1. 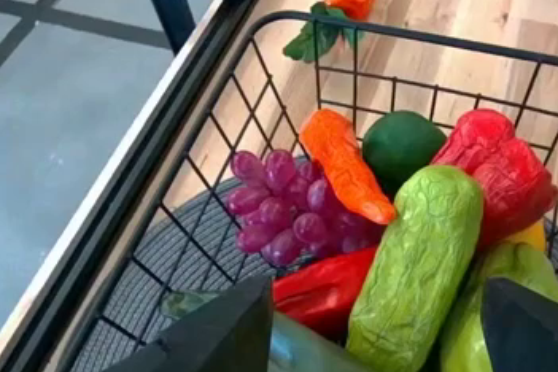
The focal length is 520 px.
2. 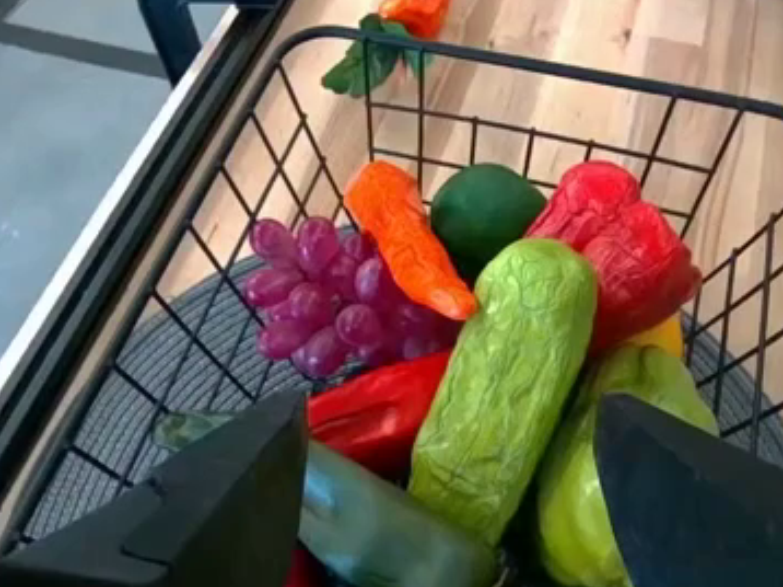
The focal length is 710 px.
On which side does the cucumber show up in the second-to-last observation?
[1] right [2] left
[1] right
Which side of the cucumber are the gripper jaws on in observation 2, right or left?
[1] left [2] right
[1] left
